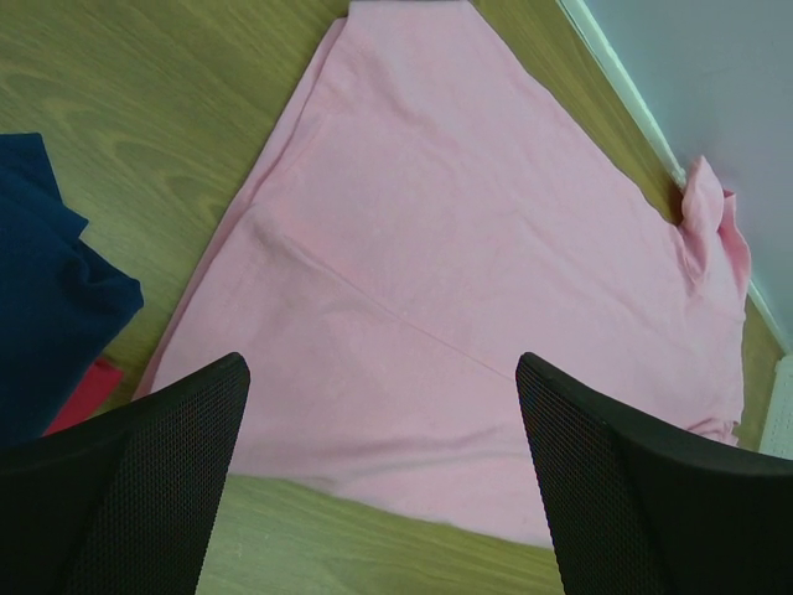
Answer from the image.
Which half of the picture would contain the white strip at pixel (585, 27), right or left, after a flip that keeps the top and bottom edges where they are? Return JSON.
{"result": "left"}
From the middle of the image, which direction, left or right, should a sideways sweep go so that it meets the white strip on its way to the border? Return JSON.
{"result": "right"}
